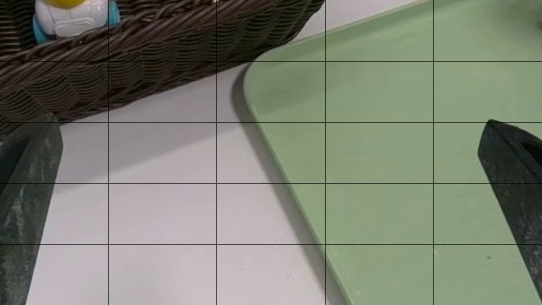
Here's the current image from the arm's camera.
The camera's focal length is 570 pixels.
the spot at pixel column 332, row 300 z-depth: 12.4 inches
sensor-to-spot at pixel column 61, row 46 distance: 11.0 inches
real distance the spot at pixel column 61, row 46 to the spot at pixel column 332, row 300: 7.8 inches
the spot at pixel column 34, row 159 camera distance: 4.1 inches
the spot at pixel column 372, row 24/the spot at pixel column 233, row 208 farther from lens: the spot at pixel column 372, row 24
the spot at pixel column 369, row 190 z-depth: 13.7 inches
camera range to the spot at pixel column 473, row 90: 15.3 inches
